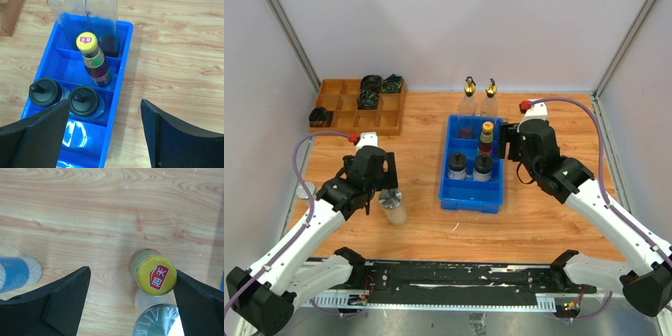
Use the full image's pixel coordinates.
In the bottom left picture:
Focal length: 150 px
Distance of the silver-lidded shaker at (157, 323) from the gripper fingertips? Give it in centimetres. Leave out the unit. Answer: 6.0
